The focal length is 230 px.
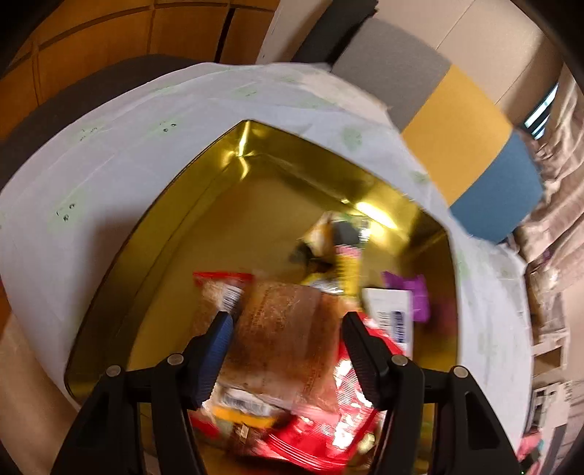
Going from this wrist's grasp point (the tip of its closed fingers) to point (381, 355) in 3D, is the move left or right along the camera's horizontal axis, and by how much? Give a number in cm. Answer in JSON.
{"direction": "right", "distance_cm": 3.6}

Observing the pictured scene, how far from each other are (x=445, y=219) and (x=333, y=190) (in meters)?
0.26

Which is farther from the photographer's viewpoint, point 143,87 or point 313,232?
point 143,87

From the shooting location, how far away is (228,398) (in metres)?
0.11

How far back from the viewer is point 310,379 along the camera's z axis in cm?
9.8

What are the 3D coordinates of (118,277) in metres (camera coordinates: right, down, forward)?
(-0.102, 0.014, 0.108)

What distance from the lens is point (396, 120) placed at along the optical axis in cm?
68.9

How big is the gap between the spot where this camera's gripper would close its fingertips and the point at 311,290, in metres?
0.02

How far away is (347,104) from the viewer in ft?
1.44

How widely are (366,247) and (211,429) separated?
220mm

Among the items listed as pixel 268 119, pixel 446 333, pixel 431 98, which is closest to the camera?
pixel 446 333

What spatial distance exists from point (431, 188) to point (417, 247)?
0.647 feet

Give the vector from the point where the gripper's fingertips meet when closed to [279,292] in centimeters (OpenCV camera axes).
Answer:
(-0.5, -1.3, 0.0)

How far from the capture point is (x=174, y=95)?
0.26 meters

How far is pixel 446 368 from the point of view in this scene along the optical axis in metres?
0.15

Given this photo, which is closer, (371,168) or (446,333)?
(446,333)

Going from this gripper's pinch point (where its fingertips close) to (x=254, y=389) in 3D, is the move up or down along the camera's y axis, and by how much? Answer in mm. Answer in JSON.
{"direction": "down", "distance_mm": 30}

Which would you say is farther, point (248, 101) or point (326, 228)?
point (248, 101)

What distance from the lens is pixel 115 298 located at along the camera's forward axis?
11.0 centimetres

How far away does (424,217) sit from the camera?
229mm

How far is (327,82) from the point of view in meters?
0.50

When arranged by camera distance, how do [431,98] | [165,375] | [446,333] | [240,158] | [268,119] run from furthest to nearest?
[431,98], [268,119], [240,158], [446,333], [165,375]

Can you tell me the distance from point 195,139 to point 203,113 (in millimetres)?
66

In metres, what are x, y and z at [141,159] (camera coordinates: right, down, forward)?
(-0.161, -0.105, 0.193)

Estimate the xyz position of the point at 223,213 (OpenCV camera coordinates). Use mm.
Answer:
(-58, -38, 197)

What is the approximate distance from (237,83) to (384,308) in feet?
1.44
